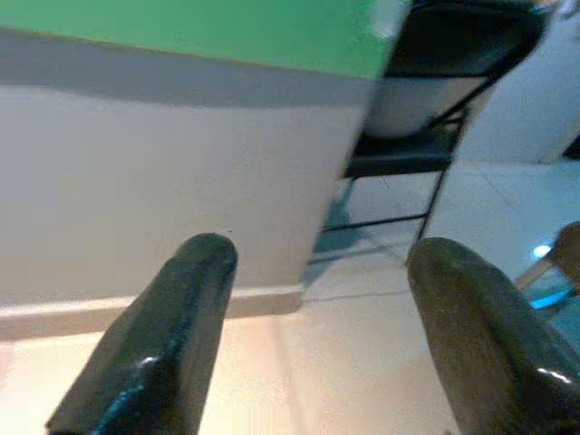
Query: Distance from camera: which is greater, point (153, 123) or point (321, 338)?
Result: point (321, 338)
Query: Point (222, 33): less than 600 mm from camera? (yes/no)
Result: yes
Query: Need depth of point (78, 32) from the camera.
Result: 378 mm
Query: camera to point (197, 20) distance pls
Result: 394 mm
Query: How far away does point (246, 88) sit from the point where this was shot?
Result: 479 mm
